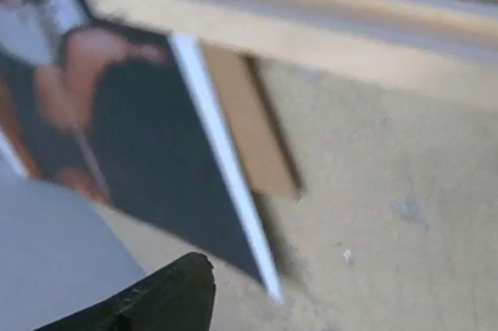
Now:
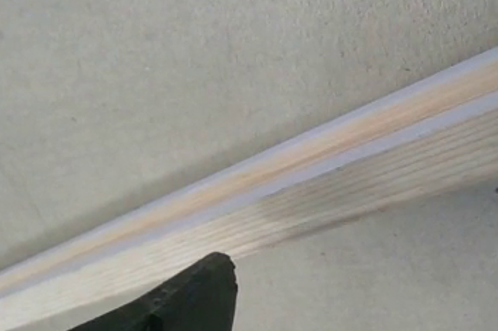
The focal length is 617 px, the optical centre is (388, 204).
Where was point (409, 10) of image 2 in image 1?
out of view
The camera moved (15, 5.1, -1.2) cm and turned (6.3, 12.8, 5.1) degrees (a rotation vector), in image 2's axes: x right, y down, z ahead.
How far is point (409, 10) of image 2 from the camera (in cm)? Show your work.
Match in image 1: out of view, so can't triangulate
Estimated depth ≈ 13.7 cm
